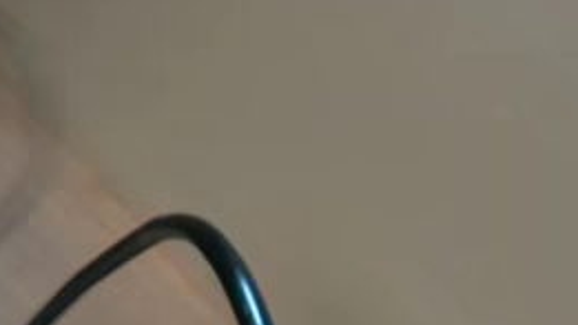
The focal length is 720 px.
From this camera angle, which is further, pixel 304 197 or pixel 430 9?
pixel 304 197

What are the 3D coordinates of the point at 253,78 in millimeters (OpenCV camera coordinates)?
(-20, -48, 428)

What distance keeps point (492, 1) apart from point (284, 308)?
26.0cm

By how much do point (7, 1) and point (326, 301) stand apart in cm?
29.3

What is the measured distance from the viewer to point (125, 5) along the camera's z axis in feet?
1.476

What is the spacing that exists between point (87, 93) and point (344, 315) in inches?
9.06

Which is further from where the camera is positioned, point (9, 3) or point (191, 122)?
point (9, 3)

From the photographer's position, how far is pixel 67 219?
0.488 m

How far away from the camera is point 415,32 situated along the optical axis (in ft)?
1.203

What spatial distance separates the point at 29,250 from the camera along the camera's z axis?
1.514 ft

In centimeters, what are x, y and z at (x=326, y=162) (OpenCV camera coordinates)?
(2.3, 0.1, 42.9)

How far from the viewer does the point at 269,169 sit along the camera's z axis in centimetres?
45.2

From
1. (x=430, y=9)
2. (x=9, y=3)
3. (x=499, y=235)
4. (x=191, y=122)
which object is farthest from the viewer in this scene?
(x=9, y=3)

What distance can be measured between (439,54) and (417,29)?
1.6 centimetres

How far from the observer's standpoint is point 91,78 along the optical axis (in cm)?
49.1

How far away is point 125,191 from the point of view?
52.4 cm

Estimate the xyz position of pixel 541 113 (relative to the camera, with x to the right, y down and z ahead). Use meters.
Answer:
(0.124, -0.024, 0.352)

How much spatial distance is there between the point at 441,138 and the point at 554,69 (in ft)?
0.229

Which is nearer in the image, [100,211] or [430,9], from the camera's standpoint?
[430,9]

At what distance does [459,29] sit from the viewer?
35.5 cm

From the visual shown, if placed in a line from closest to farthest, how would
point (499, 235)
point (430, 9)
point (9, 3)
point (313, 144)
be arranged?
point (430, 9) < point (499, 235) < point (313, 144) < point (9, 3)

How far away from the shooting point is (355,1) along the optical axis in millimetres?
375
